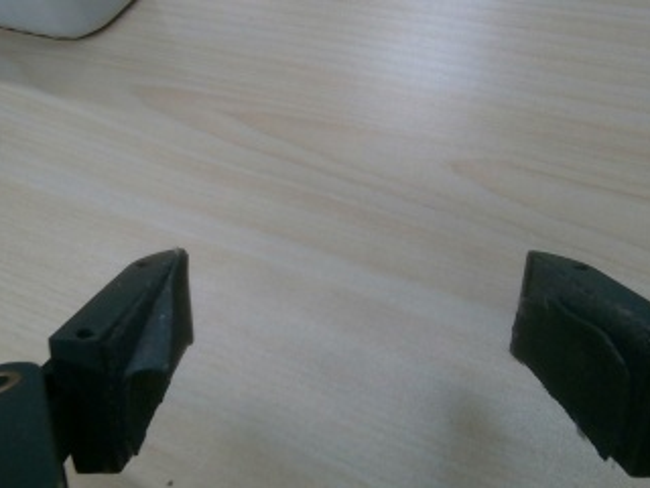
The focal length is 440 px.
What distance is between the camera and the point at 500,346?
0.435 ft

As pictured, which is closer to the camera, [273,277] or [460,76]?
[273,277]

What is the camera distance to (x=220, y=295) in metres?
0.148

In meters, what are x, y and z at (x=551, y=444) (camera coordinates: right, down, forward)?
(0.060, 0.053, 0.119)

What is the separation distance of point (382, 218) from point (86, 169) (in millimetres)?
124

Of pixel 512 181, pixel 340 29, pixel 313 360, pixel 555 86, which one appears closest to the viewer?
pixel 313 360

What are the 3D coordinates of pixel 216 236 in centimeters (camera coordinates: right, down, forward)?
(-4.0, -0.3, 16.0)

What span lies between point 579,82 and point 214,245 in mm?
163

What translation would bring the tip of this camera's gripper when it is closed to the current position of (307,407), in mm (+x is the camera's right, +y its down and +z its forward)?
(-11, 41, 15)

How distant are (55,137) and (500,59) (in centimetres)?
20.1

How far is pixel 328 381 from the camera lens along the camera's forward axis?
13.1 cm

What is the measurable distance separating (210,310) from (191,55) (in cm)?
13.6

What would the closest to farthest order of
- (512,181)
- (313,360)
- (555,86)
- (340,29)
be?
1. (313,360)
2. (512,181)
3. (555,86)
4. (340,29)

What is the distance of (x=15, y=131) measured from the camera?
0.646 feet

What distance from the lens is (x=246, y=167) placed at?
0.576ft

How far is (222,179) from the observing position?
0.173 m

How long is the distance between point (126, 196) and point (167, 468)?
4.02 inches

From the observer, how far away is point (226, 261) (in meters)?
0.154

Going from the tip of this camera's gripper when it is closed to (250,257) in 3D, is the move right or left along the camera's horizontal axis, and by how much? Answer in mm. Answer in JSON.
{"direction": "left", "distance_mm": 32}

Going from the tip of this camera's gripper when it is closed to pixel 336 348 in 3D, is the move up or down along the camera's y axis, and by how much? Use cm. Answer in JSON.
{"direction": "down", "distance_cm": 2.6}

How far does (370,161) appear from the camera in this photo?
0.172 meters

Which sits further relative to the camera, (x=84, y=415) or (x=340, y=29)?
(x=340, y=29)

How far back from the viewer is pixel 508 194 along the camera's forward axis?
160 millimetres

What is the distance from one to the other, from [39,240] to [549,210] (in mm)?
187

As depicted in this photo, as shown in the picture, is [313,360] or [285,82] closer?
[313,360]

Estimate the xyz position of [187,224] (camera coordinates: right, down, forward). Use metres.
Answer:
(-0.051, -0.007, 0.163)

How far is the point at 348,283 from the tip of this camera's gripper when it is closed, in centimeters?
3.5
